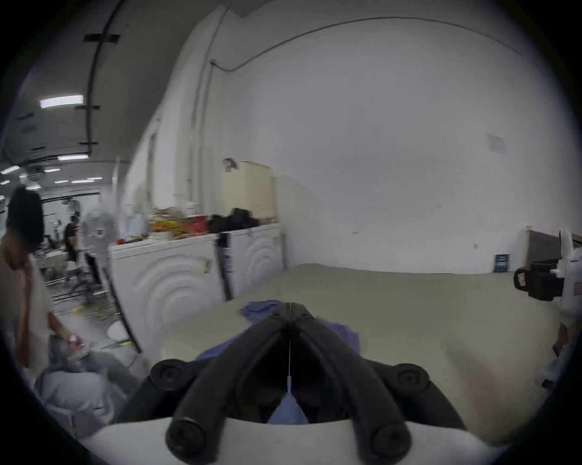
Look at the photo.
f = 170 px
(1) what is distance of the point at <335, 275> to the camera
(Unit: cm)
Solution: 110.0 cm
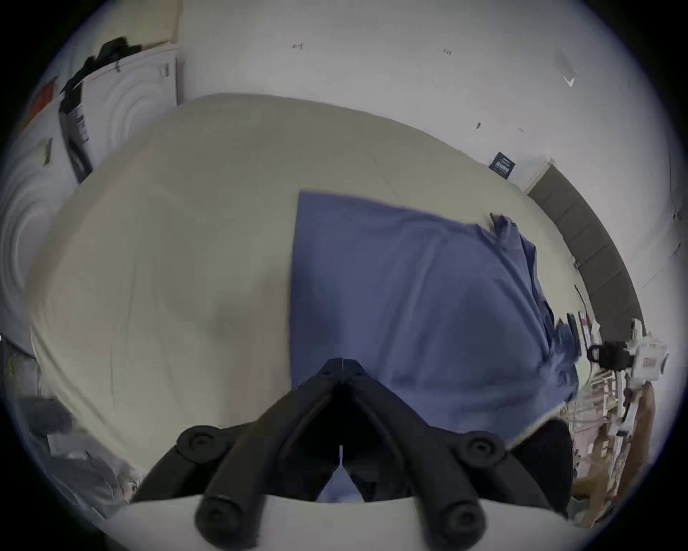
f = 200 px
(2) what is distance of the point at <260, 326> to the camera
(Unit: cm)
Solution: 18.2 cm
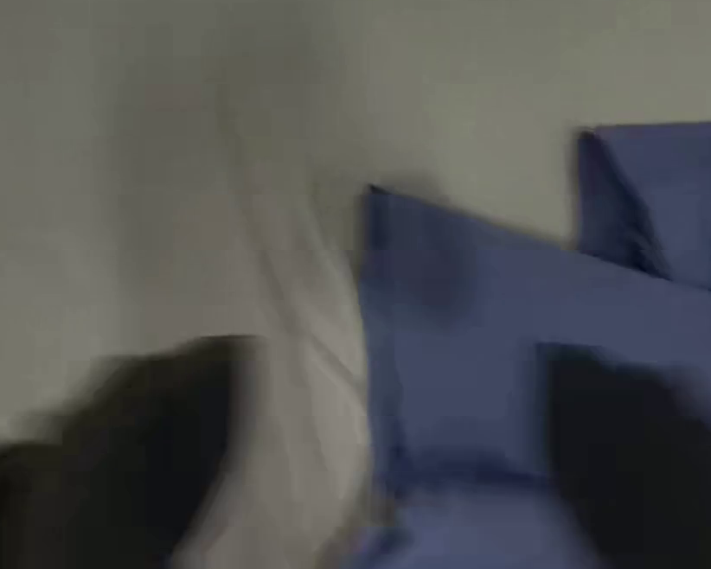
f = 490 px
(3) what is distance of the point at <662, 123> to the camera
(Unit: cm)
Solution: 20.8 cm
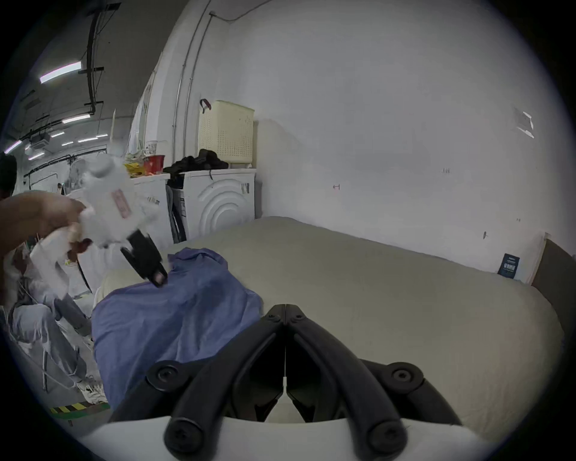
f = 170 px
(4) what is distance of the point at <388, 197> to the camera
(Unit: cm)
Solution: 83.5 cm
